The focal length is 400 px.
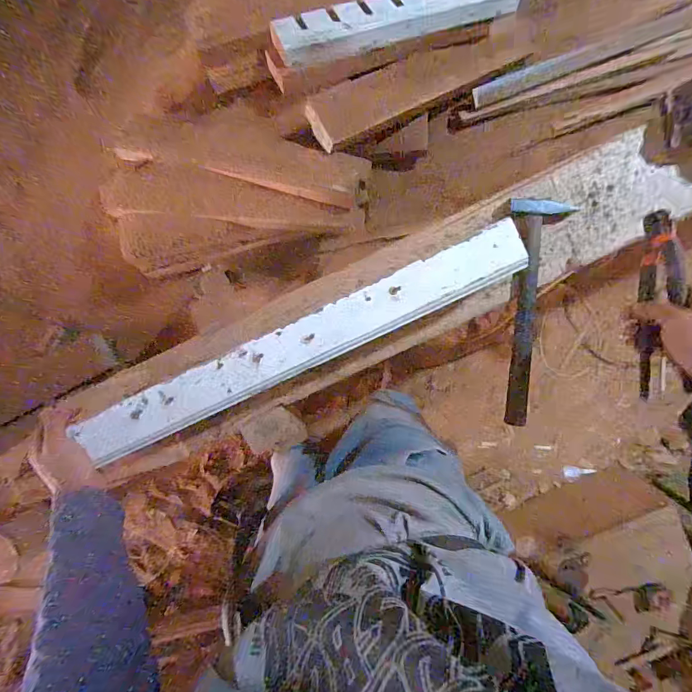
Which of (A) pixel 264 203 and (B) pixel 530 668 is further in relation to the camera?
(A) pixel 264 203

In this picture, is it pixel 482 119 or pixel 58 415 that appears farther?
pixel 482 119

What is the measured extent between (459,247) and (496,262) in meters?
0.045

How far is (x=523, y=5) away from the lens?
3.703 feet

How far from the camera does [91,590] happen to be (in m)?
0.439

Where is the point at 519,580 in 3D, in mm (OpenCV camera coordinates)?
(142, 192, 332)

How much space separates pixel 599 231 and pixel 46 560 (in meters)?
0.768

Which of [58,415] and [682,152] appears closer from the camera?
[58,415]

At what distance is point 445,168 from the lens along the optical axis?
1101 millimetres

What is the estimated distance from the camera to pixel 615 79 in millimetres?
1115

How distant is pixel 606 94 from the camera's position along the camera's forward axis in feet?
3.691

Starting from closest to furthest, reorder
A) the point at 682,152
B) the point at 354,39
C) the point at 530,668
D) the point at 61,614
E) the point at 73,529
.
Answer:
the point at 530,668 < the point at 61,614 < the point at 73,529 < the point at 682,152 < the point at 354,39

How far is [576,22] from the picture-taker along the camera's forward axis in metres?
1.195

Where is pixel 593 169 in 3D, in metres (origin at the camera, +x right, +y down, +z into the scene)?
(0.331, -0.237, 0.552)

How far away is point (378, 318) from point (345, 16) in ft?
2.717

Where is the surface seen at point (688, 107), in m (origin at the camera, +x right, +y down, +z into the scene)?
(0.429, -0.299, 0.519)

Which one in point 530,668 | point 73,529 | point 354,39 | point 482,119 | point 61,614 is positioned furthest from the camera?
point 482,119

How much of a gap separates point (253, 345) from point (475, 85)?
974 mm

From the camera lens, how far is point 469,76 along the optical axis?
1014 millimetres

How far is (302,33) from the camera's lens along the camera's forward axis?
2.893 ft

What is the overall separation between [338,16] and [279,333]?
84.4cm

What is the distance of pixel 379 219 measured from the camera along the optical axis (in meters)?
1.036
